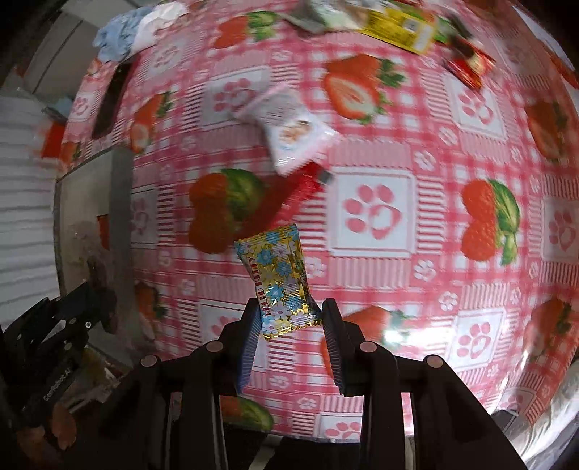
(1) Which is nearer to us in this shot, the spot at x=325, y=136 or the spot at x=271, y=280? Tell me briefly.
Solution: Looks like the spot at x=271, y=280.
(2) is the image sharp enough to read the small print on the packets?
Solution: No, it's too soft and grainy to read the small print.
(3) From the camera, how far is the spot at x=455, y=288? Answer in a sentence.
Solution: That's 20.0 centimeters.
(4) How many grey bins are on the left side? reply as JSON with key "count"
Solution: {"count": 1}
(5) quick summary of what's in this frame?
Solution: A black gripper holds a yellow packet with a blue flower pattern over a pink checked, strawberry-print tablecloth, with other packets scattered around and a grey bin on the left.
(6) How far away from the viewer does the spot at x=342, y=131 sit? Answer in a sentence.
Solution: The camera is 20.7 centimeters from the spot at x=342, y=131.
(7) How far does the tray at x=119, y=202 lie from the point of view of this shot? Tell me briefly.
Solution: 25.1 centimeters from the camera.
